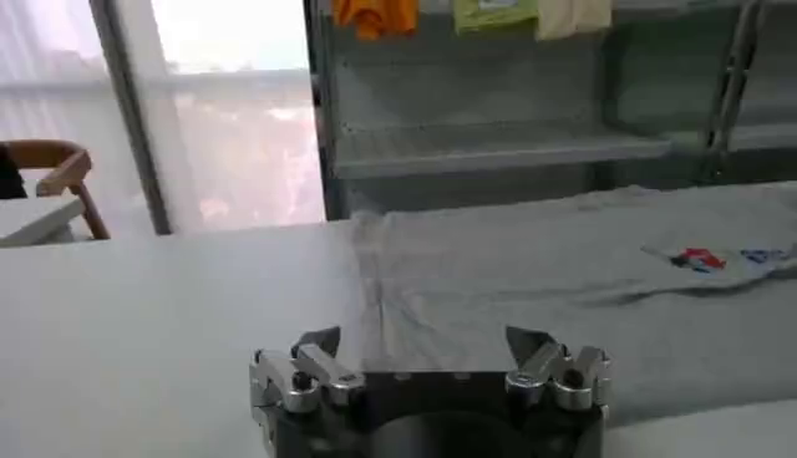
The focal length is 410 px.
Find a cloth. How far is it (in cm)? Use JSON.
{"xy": [380, 18], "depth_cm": 86.7}
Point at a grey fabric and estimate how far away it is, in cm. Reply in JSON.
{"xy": [546, 266], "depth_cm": 36.1}
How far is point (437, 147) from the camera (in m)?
1.105
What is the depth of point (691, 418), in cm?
21.0
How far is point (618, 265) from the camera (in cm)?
35.6
